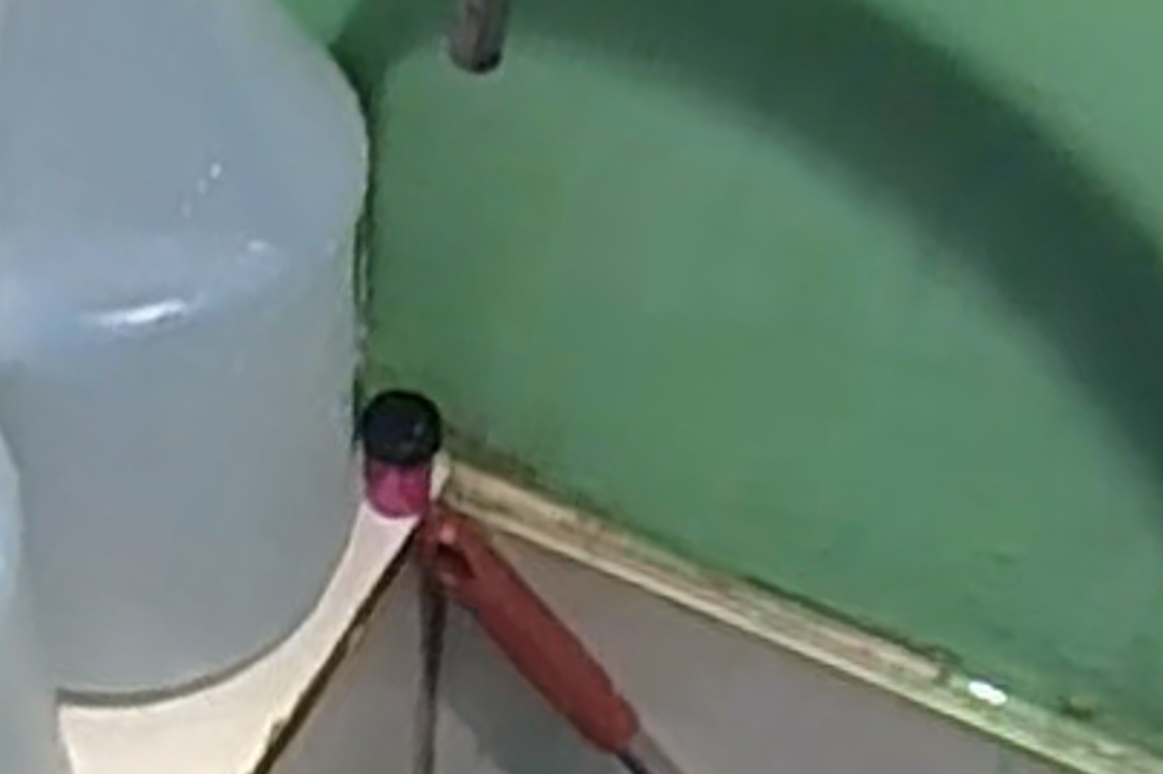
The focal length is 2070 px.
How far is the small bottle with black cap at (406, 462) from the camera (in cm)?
68.1
